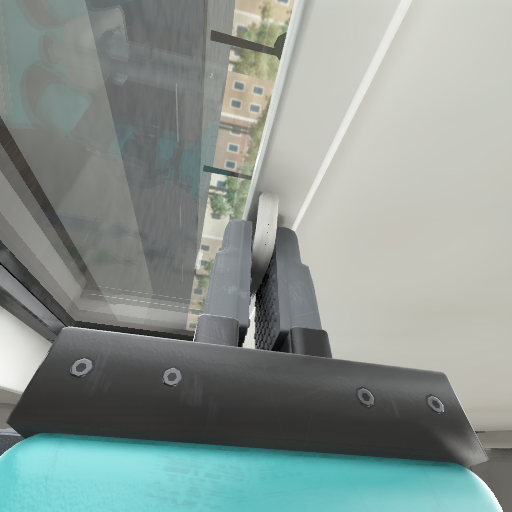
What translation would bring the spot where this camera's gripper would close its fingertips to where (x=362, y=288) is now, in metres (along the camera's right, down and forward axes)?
(0.072, 0.022, 0.057)

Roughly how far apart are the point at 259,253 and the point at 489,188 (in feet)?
0.319

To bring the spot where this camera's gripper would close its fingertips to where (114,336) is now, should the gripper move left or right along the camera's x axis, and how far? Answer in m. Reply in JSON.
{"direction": "left", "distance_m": 0.031}

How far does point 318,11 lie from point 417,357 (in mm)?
332

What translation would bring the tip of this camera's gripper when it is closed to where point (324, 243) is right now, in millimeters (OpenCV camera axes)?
(38, -6, 19)

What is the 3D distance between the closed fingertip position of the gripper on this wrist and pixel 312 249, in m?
0.041

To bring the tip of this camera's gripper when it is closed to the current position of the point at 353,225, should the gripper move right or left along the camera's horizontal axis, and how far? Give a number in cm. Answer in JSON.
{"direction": "right", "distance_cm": 4.8}

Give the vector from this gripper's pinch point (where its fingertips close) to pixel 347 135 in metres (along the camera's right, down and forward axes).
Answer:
(0.033, -0.042, -0.032)

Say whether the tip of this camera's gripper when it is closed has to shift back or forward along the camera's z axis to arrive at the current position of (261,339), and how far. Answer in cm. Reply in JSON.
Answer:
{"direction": "back", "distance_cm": 2.8}

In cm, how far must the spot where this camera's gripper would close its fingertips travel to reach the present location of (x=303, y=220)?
3.0

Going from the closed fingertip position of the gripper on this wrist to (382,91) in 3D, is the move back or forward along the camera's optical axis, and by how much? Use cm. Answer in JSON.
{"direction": "back", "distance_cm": 4.5}

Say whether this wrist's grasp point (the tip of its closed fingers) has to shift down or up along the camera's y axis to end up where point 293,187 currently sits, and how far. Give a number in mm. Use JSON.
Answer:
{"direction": "up", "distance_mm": 26}

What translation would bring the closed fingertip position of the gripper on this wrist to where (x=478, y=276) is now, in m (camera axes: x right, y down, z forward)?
(0.133, 0.012, 0.035)

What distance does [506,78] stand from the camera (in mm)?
81

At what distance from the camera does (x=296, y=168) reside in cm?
10.2

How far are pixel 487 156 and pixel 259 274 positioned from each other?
0.094 meters

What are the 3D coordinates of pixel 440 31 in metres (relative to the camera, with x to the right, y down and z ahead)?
(0.048, -0.059, 0.073)

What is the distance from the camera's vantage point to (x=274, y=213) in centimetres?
10.8

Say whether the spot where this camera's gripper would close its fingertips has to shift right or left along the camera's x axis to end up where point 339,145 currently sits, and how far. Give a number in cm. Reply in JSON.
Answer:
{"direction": "right", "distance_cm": 3.1}

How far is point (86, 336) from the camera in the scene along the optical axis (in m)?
0.061
